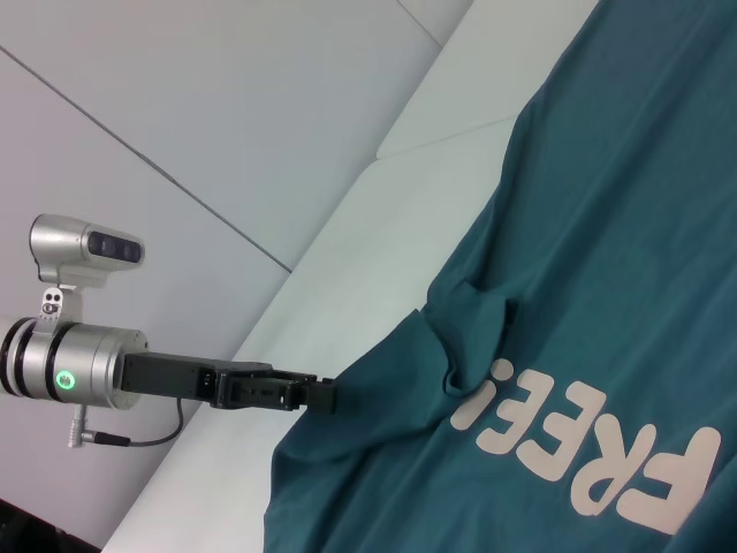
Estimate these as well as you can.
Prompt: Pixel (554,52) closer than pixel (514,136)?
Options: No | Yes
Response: No

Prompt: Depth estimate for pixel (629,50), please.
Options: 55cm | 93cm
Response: 55cm

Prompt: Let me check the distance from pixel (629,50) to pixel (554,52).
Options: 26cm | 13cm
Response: 13cm

